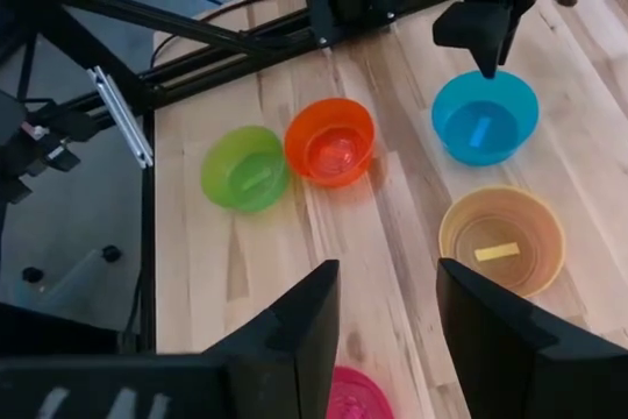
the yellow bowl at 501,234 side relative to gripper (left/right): right
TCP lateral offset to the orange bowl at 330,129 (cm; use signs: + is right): -4.7
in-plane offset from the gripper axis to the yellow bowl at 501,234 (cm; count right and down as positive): [15.0, 11.6]
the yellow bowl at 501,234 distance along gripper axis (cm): 28.6
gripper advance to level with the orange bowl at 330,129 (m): 0.433
